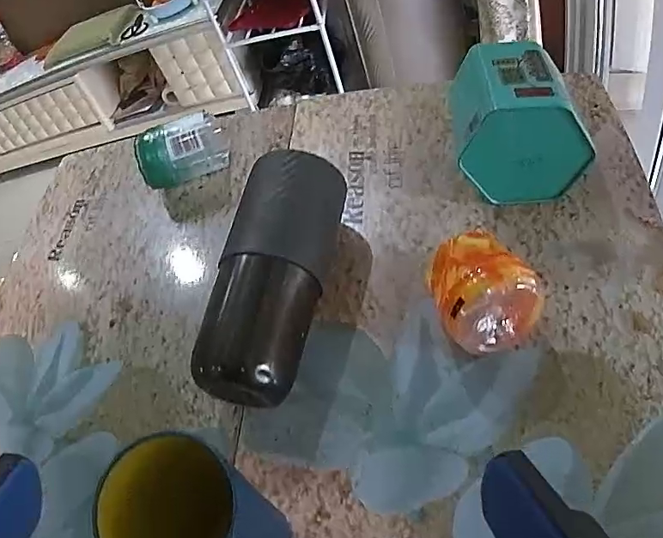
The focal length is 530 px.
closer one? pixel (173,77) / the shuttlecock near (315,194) I can't tell, because I don't see any shuttlecock.
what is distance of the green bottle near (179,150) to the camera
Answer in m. The green bottle near (179,150) lies at roughly 0.475 metres from the camera.
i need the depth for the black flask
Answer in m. The z-distance from the camera to the black flask is 0.332 metres.
